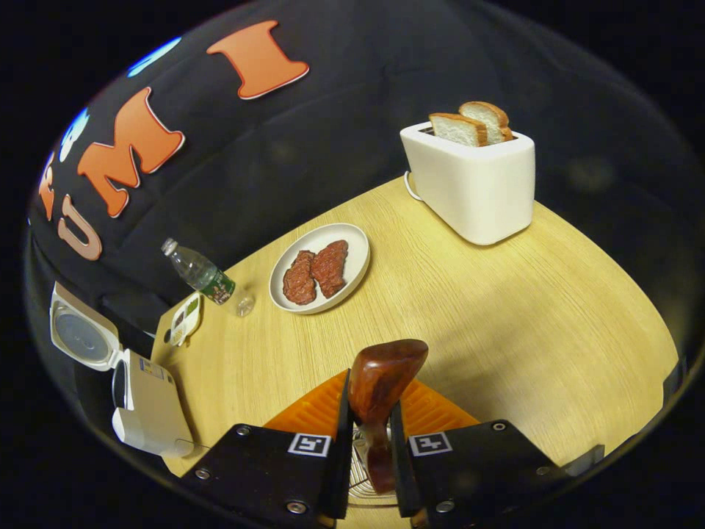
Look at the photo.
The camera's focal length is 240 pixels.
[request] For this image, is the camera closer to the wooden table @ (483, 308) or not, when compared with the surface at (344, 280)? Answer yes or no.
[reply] yes
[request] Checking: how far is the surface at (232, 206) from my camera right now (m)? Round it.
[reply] approximately 0.50m
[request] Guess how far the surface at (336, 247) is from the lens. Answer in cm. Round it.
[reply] approximately 41cm
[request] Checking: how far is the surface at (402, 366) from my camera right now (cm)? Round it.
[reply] approximately 8cm
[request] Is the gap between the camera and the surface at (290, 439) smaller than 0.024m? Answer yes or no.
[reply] no
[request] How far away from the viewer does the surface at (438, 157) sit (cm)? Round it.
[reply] approximately 24cm
